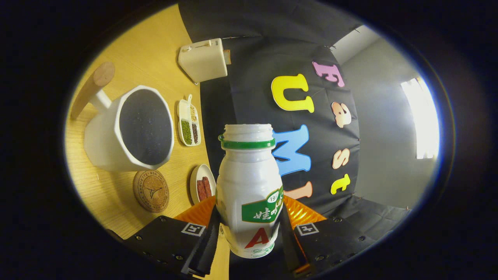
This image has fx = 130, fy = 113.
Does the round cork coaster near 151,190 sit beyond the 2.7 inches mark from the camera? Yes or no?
yes
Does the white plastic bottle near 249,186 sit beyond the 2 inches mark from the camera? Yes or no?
yes
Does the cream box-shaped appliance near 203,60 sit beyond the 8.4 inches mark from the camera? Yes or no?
yes
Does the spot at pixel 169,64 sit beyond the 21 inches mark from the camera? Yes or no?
no
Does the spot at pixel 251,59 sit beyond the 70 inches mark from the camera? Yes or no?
no
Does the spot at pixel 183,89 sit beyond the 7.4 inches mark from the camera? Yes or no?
yes
